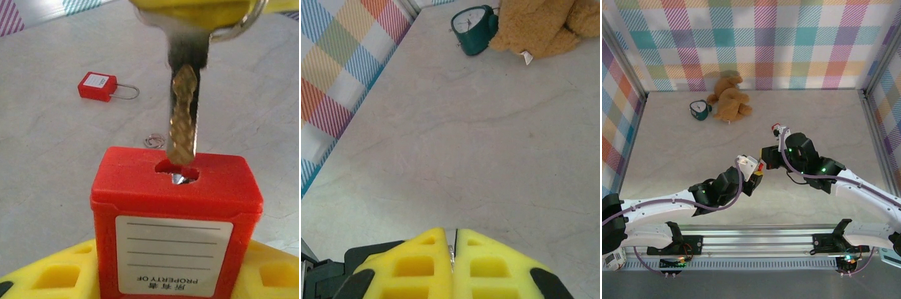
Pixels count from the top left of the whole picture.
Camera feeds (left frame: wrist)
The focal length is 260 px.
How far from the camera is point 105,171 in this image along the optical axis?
0.065 m

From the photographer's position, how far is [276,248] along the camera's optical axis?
0.242m

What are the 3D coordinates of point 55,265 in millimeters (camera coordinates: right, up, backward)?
(-26, -32, -72)

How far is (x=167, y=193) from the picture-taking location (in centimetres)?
5.8

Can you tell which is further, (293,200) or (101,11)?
(101,11)

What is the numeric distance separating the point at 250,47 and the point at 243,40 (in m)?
0.025

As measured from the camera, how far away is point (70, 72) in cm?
43.4

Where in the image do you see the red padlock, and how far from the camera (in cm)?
(178, 200), 5.8 cm

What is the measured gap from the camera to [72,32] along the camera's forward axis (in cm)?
51.6

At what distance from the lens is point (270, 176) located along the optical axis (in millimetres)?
293

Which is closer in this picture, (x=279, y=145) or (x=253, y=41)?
(x=279, y=145)

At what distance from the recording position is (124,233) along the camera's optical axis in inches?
2.48

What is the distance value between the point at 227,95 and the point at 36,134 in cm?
27.3

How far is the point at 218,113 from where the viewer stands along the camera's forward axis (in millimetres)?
361

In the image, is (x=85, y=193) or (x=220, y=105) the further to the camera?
(x=220, y=105)

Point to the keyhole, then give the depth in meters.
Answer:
(179,172), 0.069 meters

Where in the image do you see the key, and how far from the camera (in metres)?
(183, 120), 0.062 metres

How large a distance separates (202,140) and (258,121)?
8.8 cm

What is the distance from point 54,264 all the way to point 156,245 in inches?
1.19

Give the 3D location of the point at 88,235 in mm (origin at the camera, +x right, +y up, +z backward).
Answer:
(-60, -85, -260)
